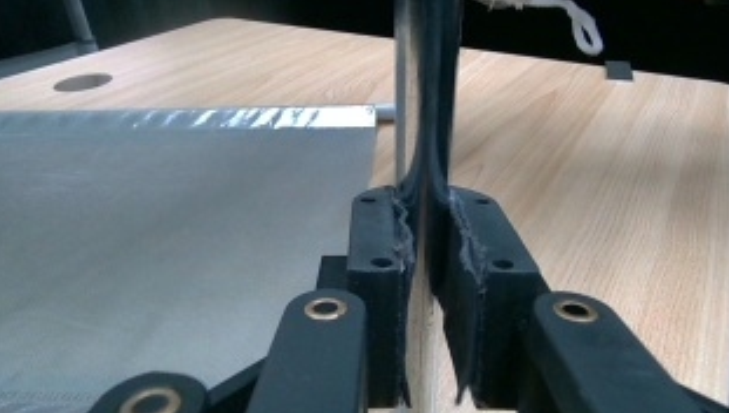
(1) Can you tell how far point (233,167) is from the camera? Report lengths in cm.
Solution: About 31.9 cm.
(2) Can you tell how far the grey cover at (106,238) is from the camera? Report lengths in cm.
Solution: About 26.1 cm.
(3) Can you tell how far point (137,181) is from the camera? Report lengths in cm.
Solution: About 30.8 cm.
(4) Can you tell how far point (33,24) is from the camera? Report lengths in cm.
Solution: About 161.1 cm.
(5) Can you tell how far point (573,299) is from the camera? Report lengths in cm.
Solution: About 7.2 cm.
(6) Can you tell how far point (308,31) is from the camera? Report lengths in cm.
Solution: About 59.9 cm.
